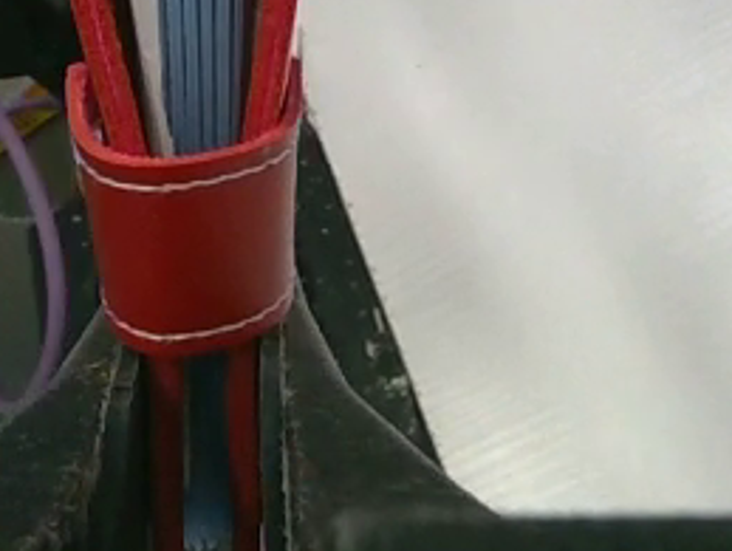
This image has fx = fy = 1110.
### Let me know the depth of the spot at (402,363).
42.9 centimetres

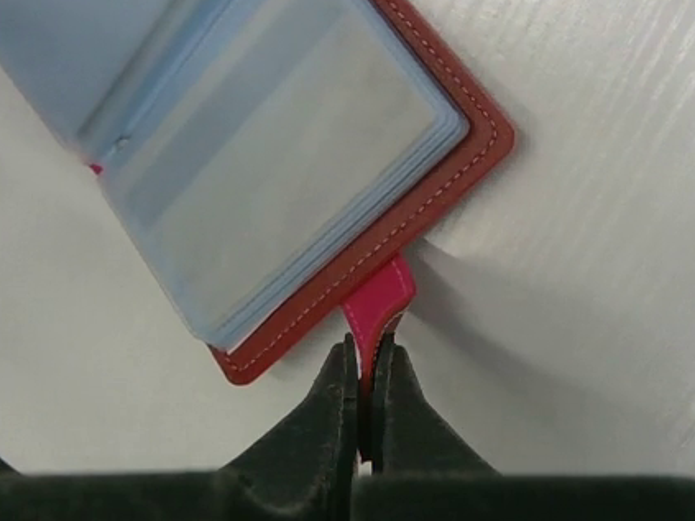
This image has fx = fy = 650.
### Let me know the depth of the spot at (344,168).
16.1 centimetres

